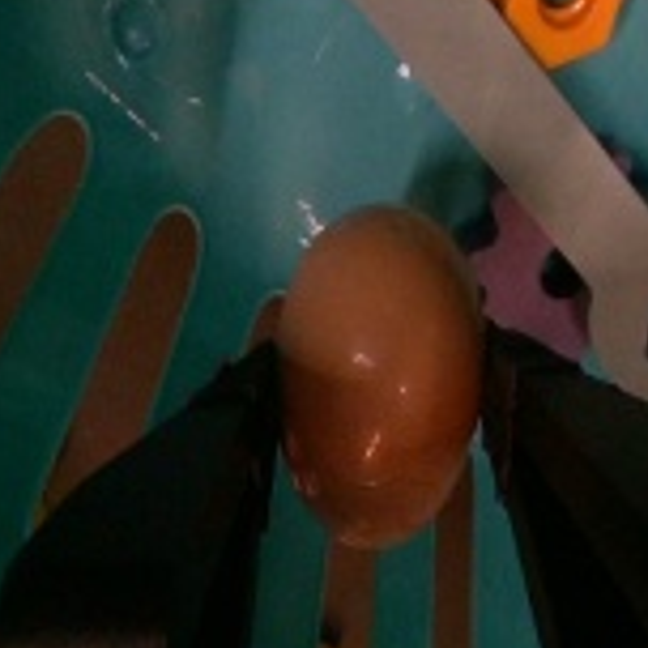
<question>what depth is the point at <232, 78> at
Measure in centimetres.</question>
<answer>16.7 cm</answer>
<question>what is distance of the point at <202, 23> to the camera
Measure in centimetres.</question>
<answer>16.1 cm</answer>
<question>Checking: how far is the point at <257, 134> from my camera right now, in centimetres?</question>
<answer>17.3 cm</answer>
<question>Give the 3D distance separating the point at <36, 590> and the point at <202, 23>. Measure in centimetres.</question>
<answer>11.5 cm</answer>
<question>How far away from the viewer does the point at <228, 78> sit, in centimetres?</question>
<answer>16.7 cm</answer>
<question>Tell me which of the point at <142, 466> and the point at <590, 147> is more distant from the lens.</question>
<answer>the point at <590, 147></answer>
